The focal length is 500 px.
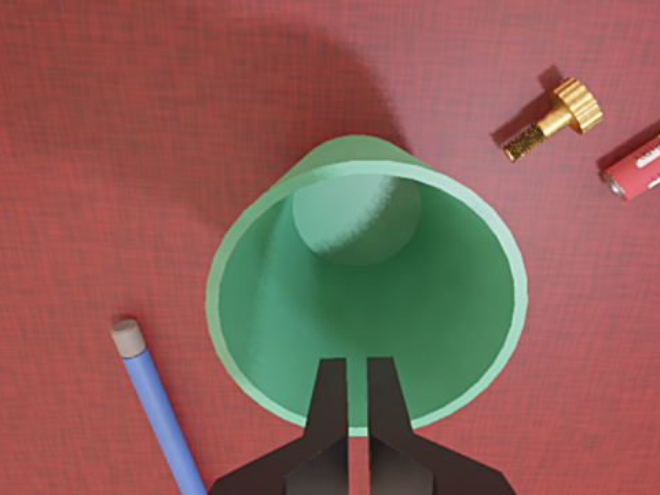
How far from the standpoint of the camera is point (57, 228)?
205 mm

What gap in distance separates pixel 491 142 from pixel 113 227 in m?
0.153

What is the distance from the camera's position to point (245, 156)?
191 millimetres

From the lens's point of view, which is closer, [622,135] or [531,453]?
[622,135]

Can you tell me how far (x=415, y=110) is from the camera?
18.2cm

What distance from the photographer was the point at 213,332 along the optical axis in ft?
0.418

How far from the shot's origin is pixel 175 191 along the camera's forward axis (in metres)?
0.197

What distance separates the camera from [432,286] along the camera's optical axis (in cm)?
17.2

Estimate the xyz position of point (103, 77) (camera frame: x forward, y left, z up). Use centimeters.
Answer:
(18.0, 8.0, 6.0)

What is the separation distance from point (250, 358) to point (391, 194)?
87 mm

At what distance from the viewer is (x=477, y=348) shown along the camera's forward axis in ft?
0.455

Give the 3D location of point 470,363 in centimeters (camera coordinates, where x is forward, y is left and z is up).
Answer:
(13.9, -4.0, -3.3)

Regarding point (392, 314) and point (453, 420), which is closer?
point (392, 314)

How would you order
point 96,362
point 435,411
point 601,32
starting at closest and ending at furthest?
point 435,411 → point 601,32 → point 96,362

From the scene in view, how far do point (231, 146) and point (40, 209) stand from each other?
81 mm

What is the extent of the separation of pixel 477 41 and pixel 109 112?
0.134 metres

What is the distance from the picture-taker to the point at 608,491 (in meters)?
0.266
